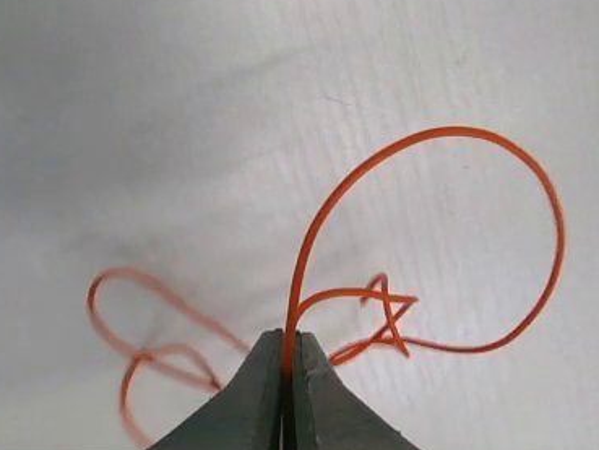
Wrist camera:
Q1. What's the camera depth reading for pixel 400,252?
[A] 21 cm
[B] 41 cm
A1. [A] 21 cm

Q2. What's the camera depth reading for pixel 361,270?
[A] 5 cm
[B] 8 cm
[C] 13 cm
[D] 21 cm
A2. [D] 21 cm

Q3. What's the camera depth reading for pixel 130,7?
[A] 17 cm
[B] 31 cm
A3. [A] 17 cm

Q4. What's the camera depth reading for pixel 572,218?
[A] 22 cm
[B] 11 cm
A4. [A] 22 cm

Q5. What's the camera depth reading for pixel 30,119?
[A] 31 cm
[B] 17 cm
A5. [B] 17 cm

